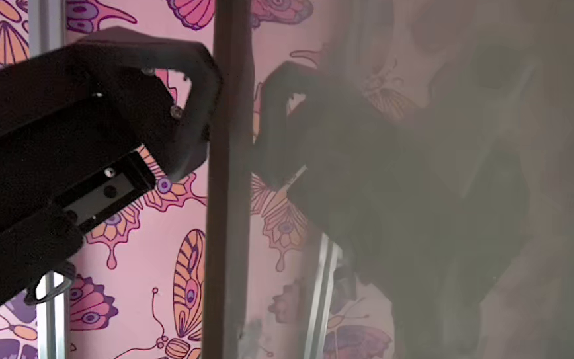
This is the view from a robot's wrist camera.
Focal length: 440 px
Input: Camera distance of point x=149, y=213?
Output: Around 69.6 centimetres
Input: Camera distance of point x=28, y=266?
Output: Around 18.3 centimetres
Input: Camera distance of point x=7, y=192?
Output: Around 18.9 centimetres
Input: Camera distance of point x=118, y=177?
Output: Around 22.9 centimetres
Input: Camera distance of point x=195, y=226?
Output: Around 70.8 centimetres
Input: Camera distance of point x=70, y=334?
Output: Around 71.3 centimetres
